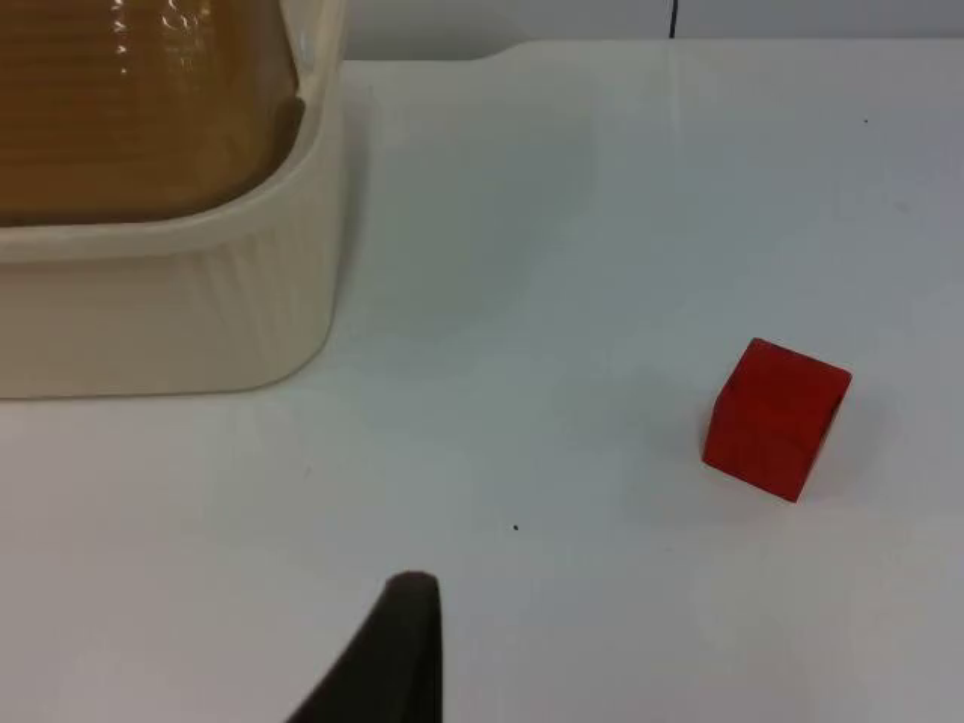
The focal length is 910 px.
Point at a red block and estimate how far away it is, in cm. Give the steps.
Pixel: (776, 417)
Edges: (743, 481), (799, 355)
Span in the image = sqrt((799 - 743)^2 + (481 - 355)^2) = 138 px
Actual span ≈ 6.7 cm
Depth = focal length * actual span / span in the image = 910 * 6.7 / 138 = 44.2 cm
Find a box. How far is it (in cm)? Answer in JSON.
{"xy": [167, 302], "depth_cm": 43.9}
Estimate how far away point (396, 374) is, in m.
0.511
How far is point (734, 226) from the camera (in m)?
0.581
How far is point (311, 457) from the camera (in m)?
0.476
